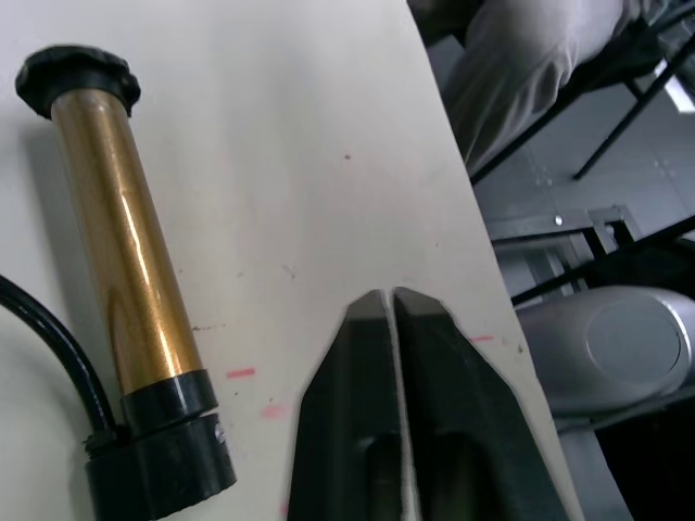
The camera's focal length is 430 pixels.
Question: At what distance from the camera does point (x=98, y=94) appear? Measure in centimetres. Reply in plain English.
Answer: Point (x=98, y=94) lies at roughly 17.7 centimeters from the camera.

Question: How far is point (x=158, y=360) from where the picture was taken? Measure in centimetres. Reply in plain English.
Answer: The scene depth at point (x=158, y=360) is 14.6 centimeters.

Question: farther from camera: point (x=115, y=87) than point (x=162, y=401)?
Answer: Yes.

